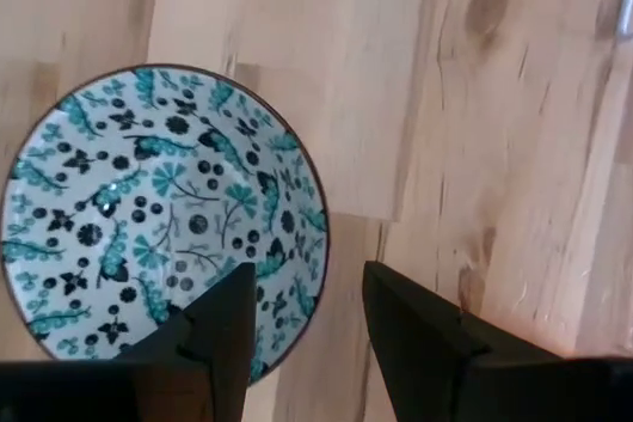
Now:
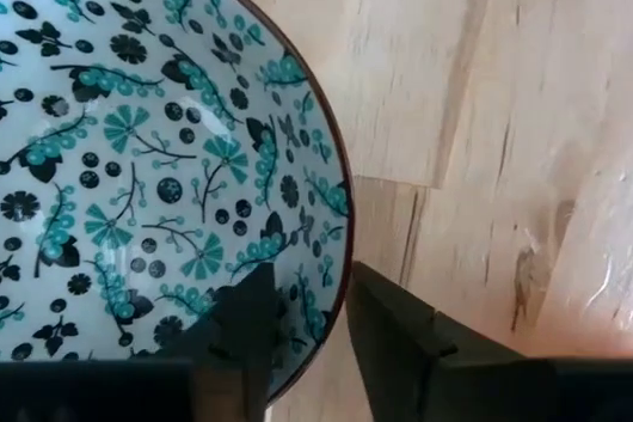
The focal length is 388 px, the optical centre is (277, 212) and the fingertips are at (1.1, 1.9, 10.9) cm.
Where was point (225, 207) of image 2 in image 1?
[239, 236]
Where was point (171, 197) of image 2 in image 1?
[199, 229]
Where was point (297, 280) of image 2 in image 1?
[294, 281]
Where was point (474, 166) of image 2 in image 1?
[421, 204]
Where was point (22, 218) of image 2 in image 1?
[90, 243]
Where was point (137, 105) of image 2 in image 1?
[178, 162]
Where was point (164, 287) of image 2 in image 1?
[191, 298]
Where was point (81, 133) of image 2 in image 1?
[136, 182]
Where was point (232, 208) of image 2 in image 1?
[245, 236]
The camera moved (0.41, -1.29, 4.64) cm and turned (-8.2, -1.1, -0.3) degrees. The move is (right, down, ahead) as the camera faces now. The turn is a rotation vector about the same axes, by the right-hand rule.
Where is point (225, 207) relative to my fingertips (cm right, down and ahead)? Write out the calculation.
Match in image 1: (239, 236)
Lens distortion: small
Without the rotation = (239, 236) rotated by (8.2, 1.1, 0.3) degrees = (246, 180)
Disparity in y = 180 − 207 = -27 px
Pixels from centre = 180 − 212 = -32 px
Depth = (focal length × move down − pixels from centre × move ahead) ÷ disparity = (388 × (-1.29) − (-32) × 4.64) ÷ (-27) = (-500.52 − (-148.48)) ÷ (-27) = -352.04 ÷ (-27) = 13.0 cm
Right of the camera = (x − centre x) × depth ÷ focal length = (225 − 277) × 13.0 ÷ 388 = -1.7 cm
Down from the camera = (y − centre y) × depth ÷ focal length = (207 − 212) × 13.0 ÷ 388 = -0.2 cm
From the fingertips = (right, down, depth) − fingertips = (-1.7, -0.2, 13.0) − (1.1, 1.9, 10.9) = (-2.8, -2.1, 2.1) cm
If I closed now, would that point be between the fingertips? no
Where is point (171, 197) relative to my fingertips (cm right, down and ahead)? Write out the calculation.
Match in image 1: (199, 229)
Lens distortion: small
Without the rotation = (199, 229) rotated by (8.2, 1.1, 0.3) degrees = (206, 173)
Disparity in x = 206 − 171 = 35 px
Pixels from centre = 206 − 277 = -71 px
Depth = (focal length × move right − pixels from centre × move ahead) ÷ disparity = (388 × 0.41 − (-71) × 4.64) ÷ 35 = (159.08 − (-329.44)) ÷ 35 = 488.52 ÷ 35 = 14.0 cm
Right of the camera = (x − centre x) × depth ÷ focal length = (171 − 277) × 14.0 ÷ 388 = -3.8 cm
Down from the camera = (y − centre y) × depth ÷ focal length = (197 − 212) × 14.0 ÷ 388 = -0.5 cm
From the fingertips = (right, down, depth) − fingertips = (-3.8, -0.5, 14.0) − (1.1, 1.9, 10.9) = (-4.9, -2.4, 3.1) cm
If I closed now, would that point be between the fingertips? no
